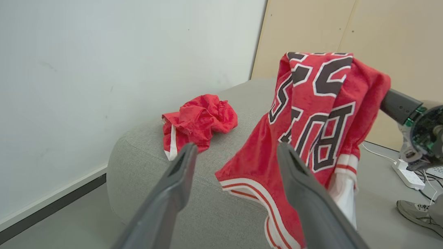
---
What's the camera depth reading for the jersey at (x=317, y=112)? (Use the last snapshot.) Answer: The jersey at (x=317, y=112) has a depth from the camera of 6.9 inches.
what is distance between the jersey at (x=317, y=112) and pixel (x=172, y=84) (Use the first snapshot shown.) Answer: The Euclidean distance from the jersey at (x=317, y=112) to pixel (x=172, y=84) measures 31.6 inches.
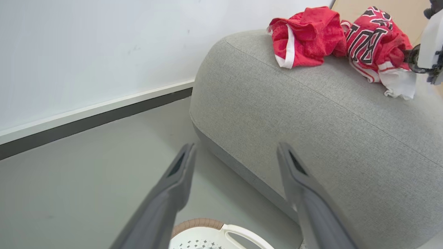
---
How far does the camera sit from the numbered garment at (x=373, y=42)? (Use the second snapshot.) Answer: The picture puts the numbered garment at (x=373, y=42) at a depth of 12.5 inches.
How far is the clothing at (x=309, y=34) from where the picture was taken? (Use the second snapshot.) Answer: The estimated depth of the clothing at (x=309, y=34) from the camera is 13.2 inches.
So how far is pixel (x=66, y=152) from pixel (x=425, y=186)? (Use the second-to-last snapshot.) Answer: Pixel (x=425, y=186) lies at a distance from pixel (x=66, y=152) of about 65.1 inches.
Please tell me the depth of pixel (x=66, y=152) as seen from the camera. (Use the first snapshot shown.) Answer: The distance between the lens and pixel (x=66, y=152) is 23.2 inches.
